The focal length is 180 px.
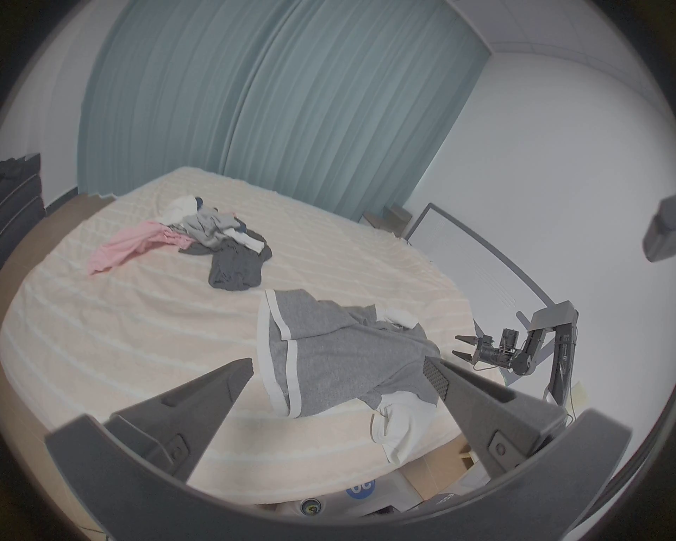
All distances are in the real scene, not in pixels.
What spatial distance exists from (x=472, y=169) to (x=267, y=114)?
1641mm

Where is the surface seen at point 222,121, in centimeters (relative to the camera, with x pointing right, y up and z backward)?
(-80.2, 104.2, -92.2)

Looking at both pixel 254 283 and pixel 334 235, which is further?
pixel 334 235

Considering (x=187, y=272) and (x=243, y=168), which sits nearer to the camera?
(x=187, y=272)

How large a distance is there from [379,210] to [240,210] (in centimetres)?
146.3

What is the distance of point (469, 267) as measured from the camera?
1081mm

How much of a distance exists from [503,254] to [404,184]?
119.6cm

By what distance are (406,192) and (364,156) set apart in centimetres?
64.2

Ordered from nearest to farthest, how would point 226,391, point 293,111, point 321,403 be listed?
1. point 226,391
2. point 321,403
3. point 293,111

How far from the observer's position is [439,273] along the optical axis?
1.043m

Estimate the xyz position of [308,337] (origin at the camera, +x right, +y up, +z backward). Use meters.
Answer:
(-0.071, -0.167, -0.435)

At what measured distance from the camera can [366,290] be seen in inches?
28.88

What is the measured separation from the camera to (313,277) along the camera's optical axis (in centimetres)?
65.7

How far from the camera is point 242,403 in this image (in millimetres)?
263

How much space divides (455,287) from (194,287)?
1.215 meters

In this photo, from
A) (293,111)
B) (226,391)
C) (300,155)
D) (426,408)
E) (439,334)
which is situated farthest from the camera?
(300,155)

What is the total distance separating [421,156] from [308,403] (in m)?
2.062

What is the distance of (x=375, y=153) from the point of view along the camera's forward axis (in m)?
1.410

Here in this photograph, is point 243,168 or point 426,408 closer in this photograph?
point 426,408

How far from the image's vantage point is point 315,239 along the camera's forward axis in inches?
35.49

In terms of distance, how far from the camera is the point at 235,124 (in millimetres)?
971

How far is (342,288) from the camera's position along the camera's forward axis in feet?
2.222

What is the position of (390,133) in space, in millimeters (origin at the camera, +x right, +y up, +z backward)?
(467, 1180, -1310)
